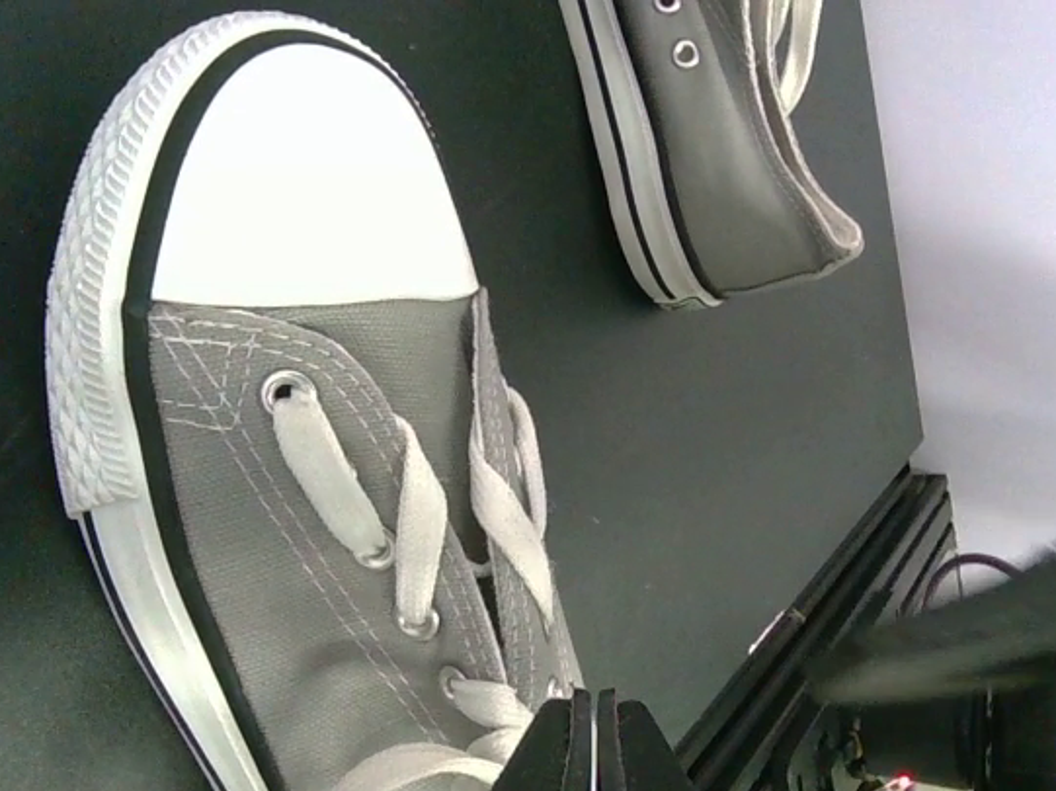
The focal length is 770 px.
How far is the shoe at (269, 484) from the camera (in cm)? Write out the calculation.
Real size ≈ 8.4 cm
Endpoints: (88, 549), (519, 395)
Size in the image = √((519 - 88)² + (549 - 395)²) = 458 px
Distance from the camera = focal length × real size / size in the image = 770 × 8.4 / 458 = 14.1 cm
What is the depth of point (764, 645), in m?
0.373
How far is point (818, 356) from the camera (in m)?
0.447
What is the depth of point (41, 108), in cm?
14.0
